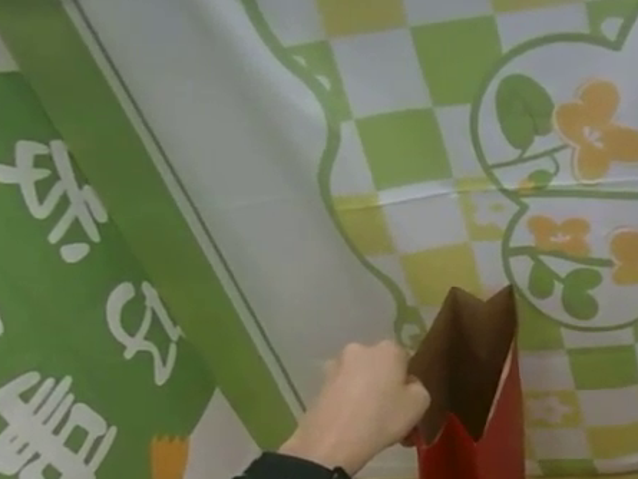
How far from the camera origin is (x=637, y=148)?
1.830ft

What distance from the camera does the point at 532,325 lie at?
68.8 centimetres

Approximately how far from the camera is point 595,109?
560mm

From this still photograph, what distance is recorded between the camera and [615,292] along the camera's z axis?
627 mm

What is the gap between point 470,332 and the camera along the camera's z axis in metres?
0.643

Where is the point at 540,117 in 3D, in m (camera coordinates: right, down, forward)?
(0.180, -0.117, 0.589)

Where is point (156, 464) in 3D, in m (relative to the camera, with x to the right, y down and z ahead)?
(-0.160, 0.251, 0.763)

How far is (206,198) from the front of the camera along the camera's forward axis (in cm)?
79.0

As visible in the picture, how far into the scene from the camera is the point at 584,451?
0.781 meters

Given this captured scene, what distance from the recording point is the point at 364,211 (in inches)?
26.86

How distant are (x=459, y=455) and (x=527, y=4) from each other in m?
0.381

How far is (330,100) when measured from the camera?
65.5 cm

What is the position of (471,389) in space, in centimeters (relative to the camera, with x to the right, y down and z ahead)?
(13.8, 15.8, 66.4)
